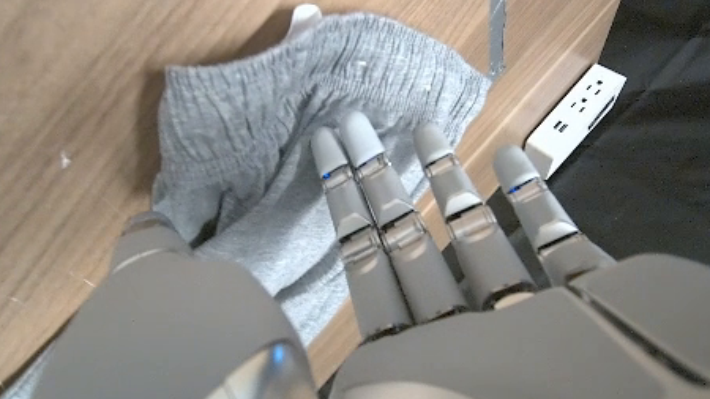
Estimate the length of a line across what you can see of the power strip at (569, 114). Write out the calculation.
Actual size ≈ 6.2 cm
Edge pixels: (558, 104), (589, 132)
Size in pixels = √((589 - 558)² + (132 - 104)²) = 42 px
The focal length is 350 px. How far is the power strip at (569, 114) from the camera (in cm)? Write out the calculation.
Depth = focal length · actual size / size in pixels = 350 · 6.2 / 42 = 51.7 cm
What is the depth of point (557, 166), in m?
0.524
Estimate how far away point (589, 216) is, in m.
0.501
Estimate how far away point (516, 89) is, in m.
0.383
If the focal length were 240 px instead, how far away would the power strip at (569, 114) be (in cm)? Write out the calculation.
Depth = focal length · actual size / size in pixels = 240 · 6.2 / 42 = 35.4 cm
